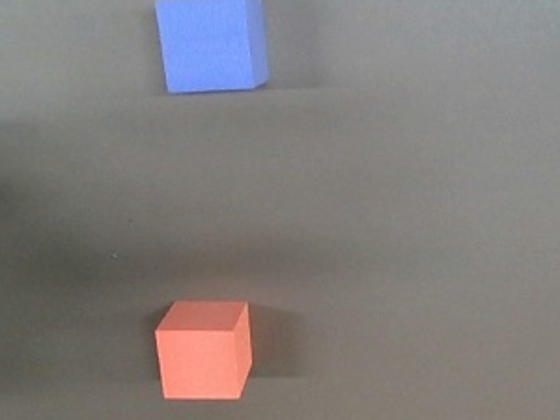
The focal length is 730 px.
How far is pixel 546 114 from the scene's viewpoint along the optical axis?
1.742 feet

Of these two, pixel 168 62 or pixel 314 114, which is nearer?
pixel 168 62

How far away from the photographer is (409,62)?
0.537 meters

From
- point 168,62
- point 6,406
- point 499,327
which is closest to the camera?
point 168,62

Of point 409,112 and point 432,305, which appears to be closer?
point 409,112

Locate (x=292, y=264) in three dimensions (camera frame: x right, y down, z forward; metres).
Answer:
(0.011, 0.045, 0.598)

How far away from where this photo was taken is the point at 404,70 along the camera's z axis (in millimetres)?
540

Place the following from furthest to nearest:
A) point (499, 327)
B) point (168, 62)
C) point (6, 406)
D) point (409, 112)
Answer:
point (6, 406) → point (499, 327) → point (409, 112) → point (168, 62)

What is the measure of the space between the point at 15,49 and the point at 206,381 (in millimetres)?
290

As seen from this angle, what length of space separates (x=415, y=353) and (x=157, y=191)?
0.825ft

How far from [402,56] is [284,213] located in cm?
15.2

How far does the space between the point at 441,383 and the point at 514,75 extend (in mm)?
265

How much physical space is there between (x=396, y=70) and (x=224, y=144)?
14.4cm

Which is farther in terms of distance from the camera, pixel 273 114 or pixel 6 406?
pixel 6 406

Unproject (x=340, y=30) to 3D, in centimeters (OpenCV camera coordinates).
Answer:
(4.6, -13.0, 54.0)

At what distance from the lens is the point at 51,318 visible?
647 mm

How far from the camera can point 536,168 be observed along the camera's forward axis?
54.3 cm

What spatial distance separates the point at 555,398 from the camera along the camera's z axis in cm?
59.4

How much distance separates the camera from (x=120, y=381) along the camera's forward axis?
2.150 ft

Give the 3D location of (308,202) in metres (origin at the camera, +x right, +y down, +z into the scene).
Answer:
(0.024, -0.005, 0.580)

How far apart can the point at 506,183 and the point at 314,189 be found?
0.494ft

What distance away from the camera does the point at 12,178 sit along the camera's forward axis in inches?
24.21

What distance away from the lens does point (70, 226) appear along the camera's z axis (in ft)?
2.030
